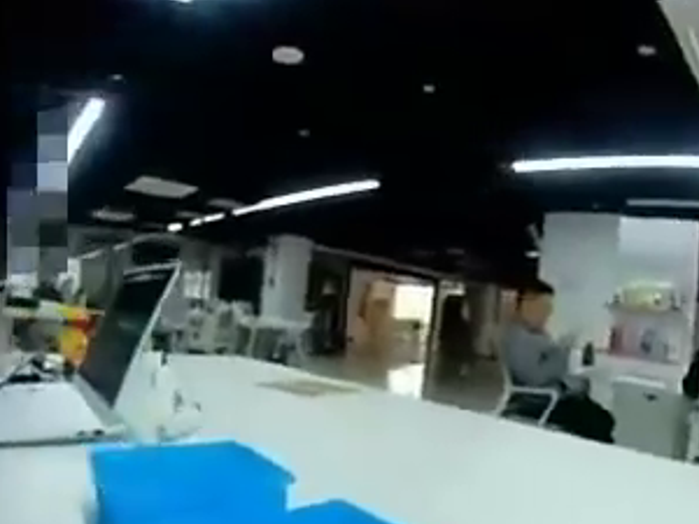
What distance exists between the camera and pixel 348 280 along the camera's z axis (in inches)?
197.38

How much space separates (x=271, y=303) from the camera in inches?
200.48

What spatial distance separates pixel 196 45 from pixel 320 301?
285.5 cm

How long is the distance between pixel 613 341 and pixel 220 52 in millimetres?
3675

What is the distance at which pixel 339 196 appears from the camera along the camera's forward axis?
511.2cm

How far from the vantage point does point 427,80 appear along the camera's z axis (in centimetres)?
325.4

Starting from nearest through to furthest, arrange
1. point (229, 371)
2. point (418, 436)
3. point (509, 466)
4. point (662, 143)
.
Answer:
point (509, 466)
point (418, 436)
point (229, 371)
point (662, 143)

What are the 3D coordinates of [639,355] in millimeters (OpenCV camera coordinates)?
(2214, 638, 3267)

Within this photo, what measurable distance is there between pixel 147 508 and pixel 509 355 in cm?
251.6

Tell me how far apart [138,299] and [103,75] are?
3.60 metres

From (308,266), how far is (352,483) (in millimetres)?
4625

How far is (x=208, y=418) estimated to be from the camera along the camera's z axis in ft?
2.59

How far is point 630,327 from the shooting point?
11.174 ft

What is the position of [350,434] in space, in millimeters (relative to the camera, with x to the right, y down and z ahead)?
(-2, 278, 768)

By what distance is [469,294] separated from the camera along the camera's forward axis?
4696 millimetres

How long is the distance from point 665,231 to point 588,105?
4.502 feet

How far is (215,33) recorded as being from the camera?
2974 mm

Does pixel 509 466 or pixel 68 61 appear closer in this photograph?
pixel 509 466

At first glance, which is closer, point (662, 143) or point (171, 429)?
point (171, 429)

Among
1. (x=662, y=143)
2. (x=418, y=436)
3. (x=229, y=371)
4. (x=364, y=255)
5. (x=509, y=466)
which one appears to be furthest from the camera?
(x=364, y=255)

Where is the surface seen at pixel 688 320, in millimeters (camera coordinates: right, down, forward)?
(2559, 327, 3106)

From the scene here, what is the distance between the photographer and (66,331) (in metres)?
1.06
